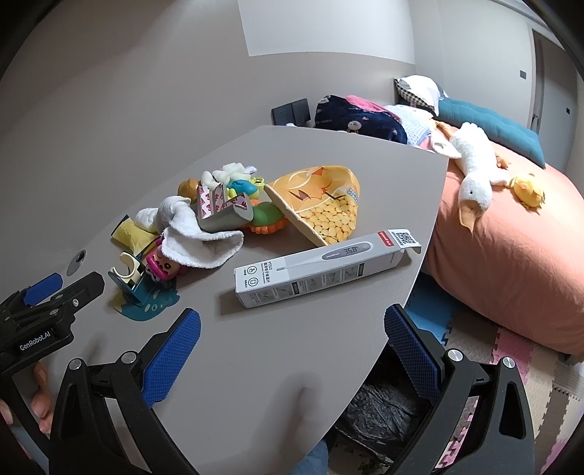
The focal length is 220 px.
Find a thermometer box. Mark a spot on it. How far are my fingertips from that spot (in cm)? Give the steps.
Where the fingertips would meet: at (294, 307), depth ≈ 12.9 cm
Thermometer box: at (284, 277), depth ≈ 17.2 cm
Ahead = object depth - fingertip depth = 17.2 - 12.9 = 4.3 cm
Right of the fingertips ≈ -0.7 cm
Down from the fingertips ≈ -1.2 cm
Distance = √(ahead² + right² + down²) = √(4.3² + (-0.7)² + (-1.2)²) = 4.5 cm
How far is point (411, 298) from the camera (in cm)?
92.5
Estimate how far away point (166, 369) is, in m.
0.07
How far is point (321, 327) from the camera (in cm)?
16.6
